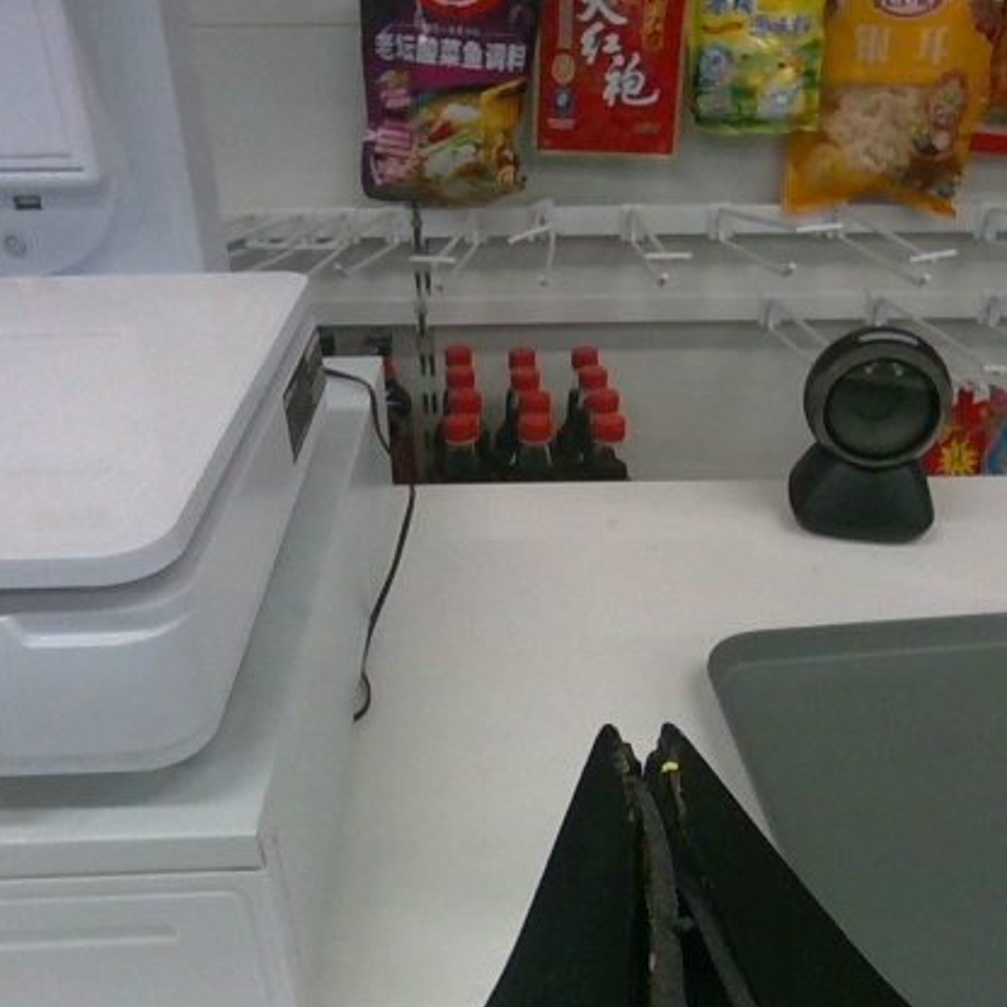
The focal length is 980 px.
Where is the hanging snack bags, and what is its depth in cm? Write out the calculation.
Pixel: (611, 42)
Opposite edges: (538, 40), (680, 50)
Size in pixels = sqrt((680 - 538)**2 + (50 - 40)**2) = 142 px
Actual size ~ 13.7 cm
Depth = focal length * actual size / size in pixels = 980 * 13.7 / 142 = 94.5 cm
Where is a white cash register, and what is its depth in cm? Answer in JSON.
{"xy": [18, 642], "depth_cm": 25.8}
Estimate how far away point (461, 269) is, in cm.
105.8
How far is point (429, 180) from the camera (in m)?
0.97
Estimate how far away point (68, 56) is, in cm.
47.7
